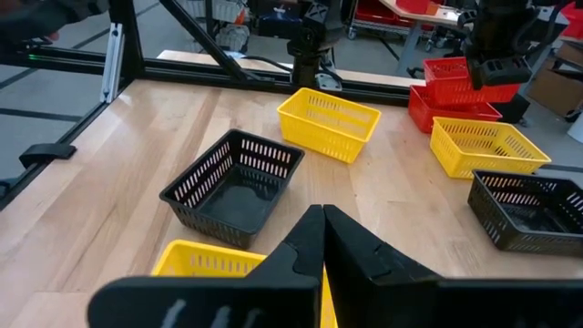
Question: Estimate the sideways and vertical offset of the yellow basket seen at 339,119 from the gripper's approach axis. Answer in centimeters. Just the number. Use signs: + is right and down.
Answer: [+7.2, +5.6]

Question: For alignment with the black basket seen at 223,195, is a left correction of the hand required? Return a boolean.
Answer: true

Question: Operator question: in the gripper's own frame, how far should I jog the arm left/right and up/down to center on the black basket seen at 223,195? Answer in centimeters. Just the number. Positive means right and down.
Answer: [-10.1, +11.4]

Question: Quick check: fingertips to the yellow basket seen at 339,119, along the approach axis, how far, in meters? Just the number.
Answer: 0.439

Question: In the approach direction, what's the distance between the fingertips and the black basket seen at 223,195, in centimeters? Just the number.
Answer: 24.6

